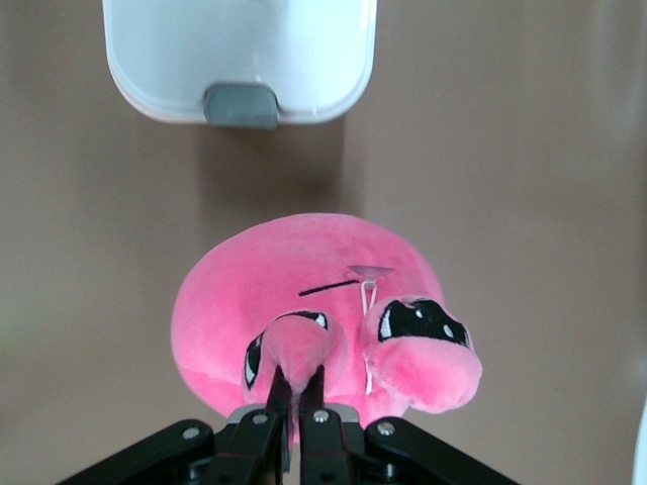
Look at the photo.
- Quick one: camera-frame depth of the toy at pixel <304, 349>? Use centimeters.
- 20.9 centimeters.
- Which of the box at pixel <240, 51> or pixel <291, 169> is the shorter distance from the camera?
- The box at pixel <240, 51>.
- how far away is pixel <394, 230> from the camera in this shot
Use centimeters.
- 50.9 centimeters.
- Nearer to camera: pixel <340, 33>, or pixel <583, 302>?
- Pixel <340, 33>.
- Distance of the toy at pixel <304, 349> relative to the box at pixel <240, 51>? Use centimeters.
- 26.9 centimeters.
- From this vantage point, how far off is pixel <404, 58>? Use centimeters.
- 48.3 centimeters.
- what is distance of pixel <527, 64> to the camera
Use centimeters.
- 48.8 centimeters.
